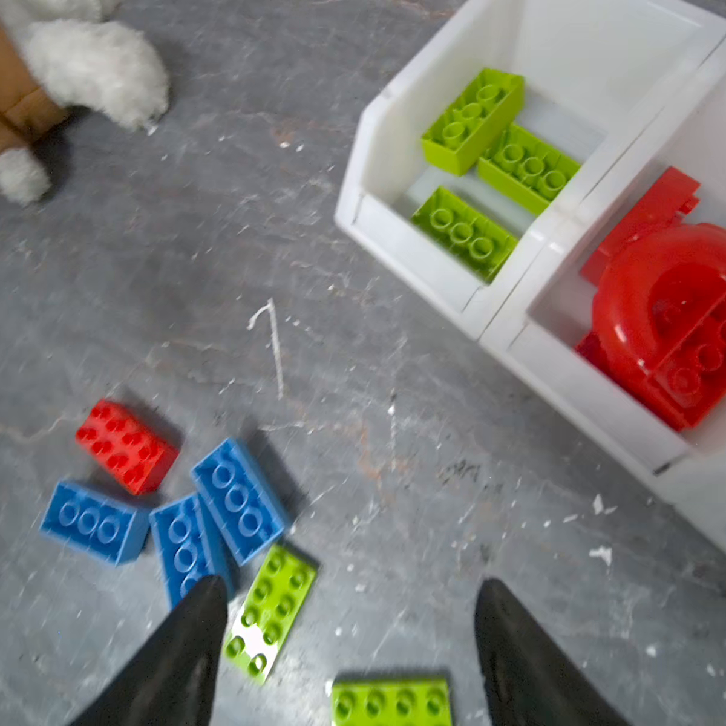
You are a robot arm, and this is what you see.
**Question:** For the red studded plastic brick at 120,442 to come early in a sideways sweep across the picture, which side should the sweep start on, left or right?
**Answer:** Left

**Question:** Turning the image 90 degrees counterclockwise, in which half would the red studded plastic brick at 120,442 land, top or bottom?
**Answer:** Bottom

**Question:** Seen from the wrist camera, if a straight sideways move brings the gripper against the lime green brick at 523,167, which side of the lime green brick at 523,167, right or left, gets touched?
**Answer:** Left

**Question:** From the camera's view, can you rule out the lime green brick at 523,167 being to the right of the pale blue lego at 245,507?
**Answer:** No

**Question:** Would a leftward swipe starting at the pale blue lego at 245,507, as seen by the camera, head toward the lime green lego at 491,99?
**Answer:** No

